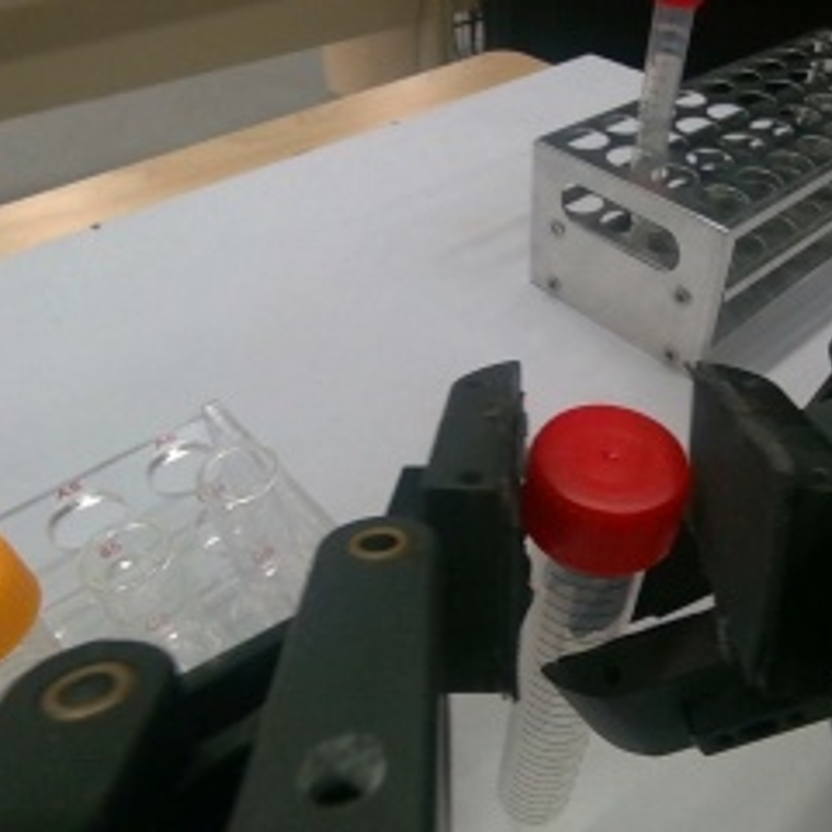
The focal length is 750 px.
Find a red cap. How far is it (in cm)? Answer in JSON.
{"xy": [604, 494], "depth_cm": 9.1}
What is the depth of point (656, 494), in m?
0.09
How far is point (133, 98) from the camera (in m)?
2.17
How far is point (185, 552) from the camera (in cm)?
17.1
